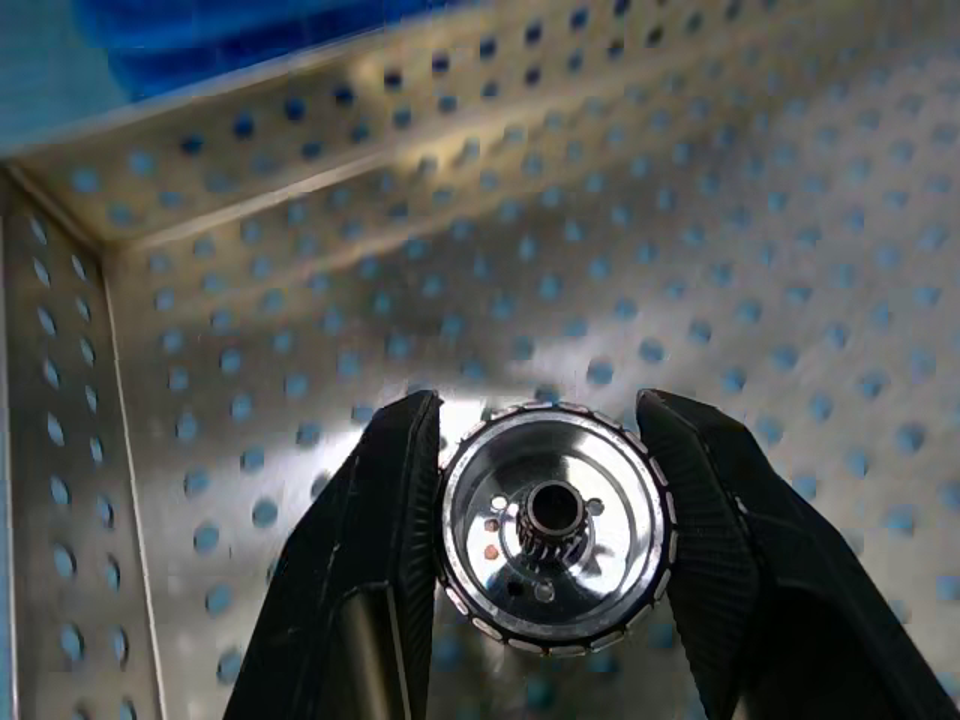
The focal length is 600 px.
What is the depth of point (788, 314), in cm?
15.4
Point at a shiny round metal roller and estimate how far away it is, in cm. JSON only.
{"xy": [558, 539], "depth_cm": 8.0}
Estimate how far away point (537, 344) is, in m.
0.156
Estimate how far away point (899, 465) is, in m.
0.135
